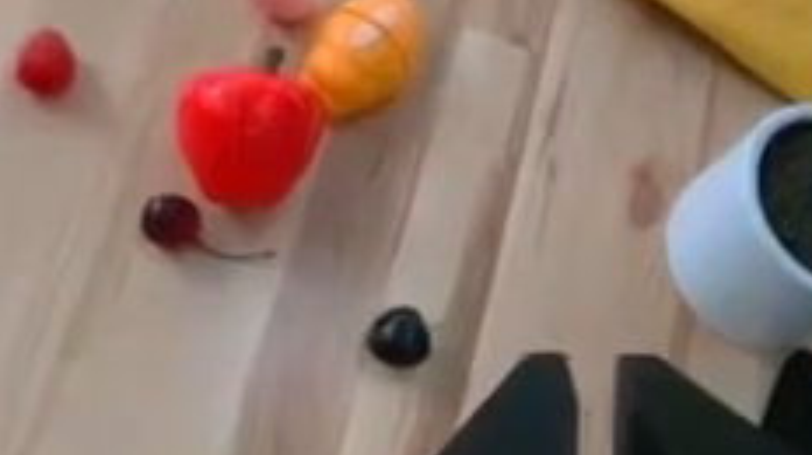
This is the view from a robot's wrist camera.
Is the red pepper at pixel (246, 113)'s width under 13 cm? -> Yes.
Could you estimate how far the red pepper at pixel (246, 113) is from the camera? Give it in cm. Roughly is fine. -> 44 cm.
